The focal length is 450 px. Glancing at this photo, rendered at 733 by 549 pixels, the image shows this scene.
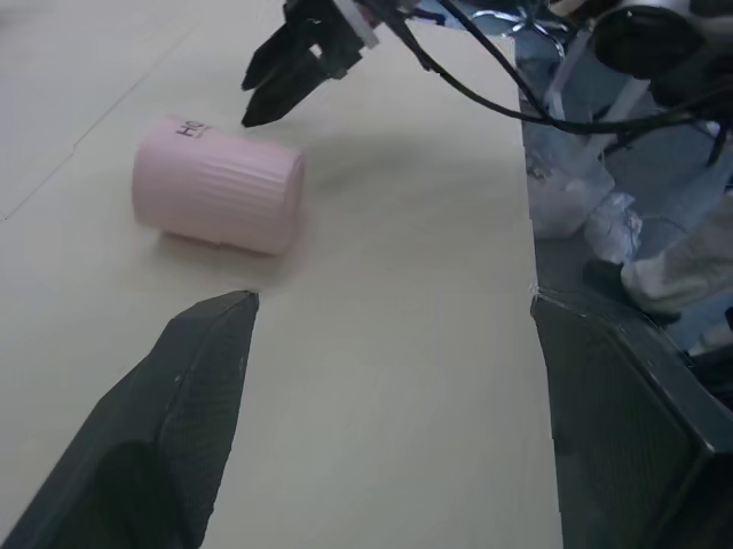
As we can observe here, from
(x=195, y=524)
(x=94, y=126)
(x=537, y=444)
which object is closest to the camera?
(x=195, y=524)

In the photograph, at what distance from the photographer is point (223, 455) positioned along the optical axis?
77mm

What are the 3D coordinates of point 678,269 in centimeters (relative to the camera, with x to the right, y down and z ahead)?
(71.2, -1.5, 101.9)

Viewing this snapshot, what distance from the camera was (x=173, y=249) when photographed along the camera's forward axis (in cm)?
31.2

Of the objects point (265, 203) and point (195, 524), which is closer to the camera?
point (195, 524)

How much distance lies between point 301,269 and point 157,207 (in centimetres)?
10.0

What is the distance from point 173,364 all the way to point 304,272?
9.62 inches

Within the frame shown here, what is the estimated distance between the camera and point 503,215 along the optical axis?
365 mm

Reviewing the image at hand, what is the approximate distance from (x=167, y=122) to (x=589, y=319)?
29.3 centimetres

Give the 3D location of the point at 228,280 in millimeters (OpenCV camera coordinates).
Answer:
(-91, 3, 300)

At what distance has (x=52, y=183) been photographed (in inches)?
13.58

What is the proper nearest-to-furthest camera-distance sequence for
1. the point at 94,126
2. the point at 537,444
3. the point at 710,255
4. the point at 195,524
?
1. the point at 195,524
2. the point at 537,444
3. the point at 94,126
4. the point at 710,255

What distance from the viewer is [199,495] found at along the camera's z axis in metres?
0.068

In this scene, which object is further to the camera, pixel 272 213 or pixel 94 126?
pixel 94 126

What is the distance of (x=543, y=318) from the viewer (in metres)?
0.095

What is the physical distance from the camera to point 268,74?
34.4 cm

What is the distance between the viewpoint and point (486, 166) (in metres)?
0.398

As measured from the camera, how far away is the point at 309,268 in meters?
0.311

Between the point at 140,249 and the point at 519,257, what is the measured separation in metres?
0.273

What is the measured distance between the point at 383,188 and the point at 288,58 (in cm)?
11.9

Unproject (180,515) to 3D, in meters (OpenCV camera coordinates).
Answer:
(-0.027, 0.034, 0.064)

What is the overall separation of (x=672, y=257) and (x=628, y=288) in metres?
0.129

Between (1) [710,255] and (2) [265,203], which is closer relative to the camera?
(2) [265,203]
